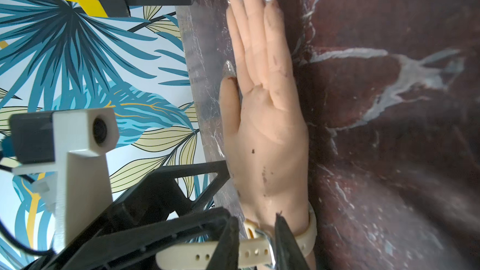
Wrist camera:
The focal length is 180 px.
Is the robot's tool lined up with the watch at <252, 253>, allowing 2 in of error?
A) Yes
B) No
A) Yes
